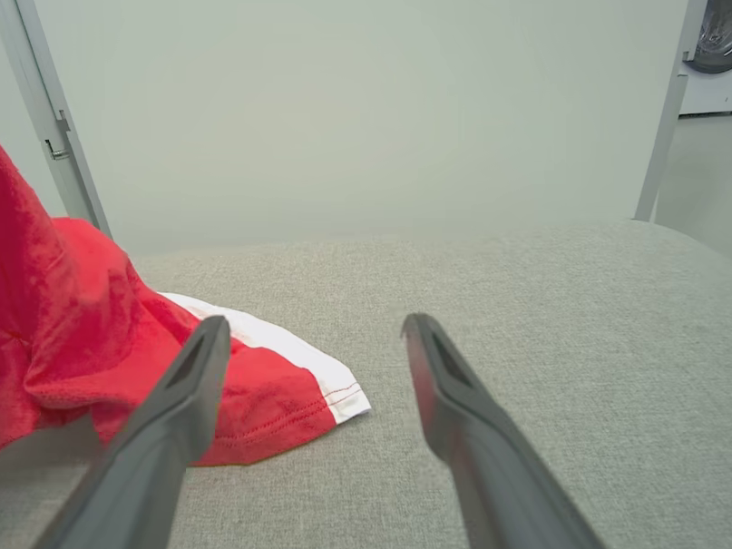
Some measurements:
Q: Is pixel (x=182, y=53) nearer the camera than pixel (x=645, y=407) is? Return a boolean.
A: False
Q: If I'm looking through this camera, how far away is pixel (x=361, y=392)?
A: 249 mm
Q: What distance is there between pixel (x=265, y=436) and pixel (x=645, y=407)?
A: 200 mm
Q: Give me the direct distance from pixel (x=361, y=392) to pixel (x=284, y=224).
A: 554 mm
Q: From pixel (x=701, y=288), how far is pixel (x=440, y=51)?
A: 460 mm
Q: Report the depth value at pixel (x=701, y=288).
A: 358 mm
